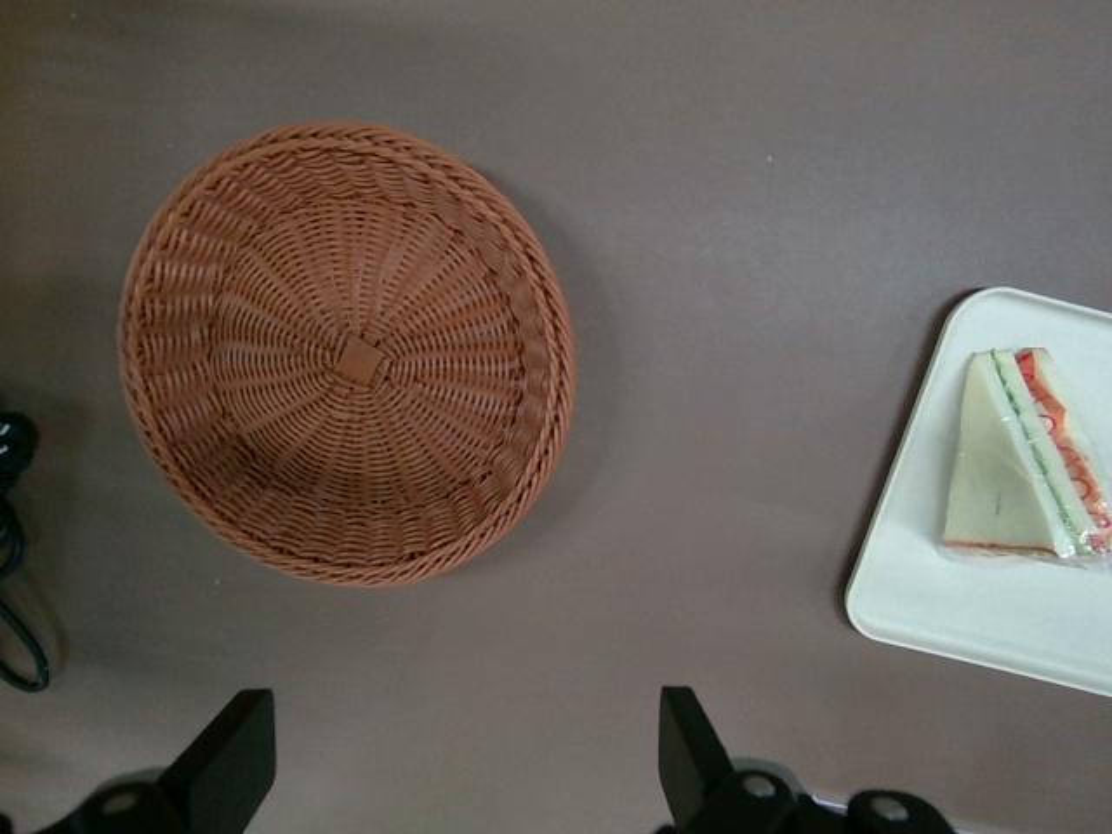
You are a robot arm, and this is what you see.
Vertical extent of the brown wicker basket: 6.1 cm.
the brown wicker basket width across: 28.7 cm.
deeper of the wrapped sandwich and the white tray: The white tray.
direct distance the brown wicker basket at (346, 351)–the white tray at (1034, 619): 53.6 cm.
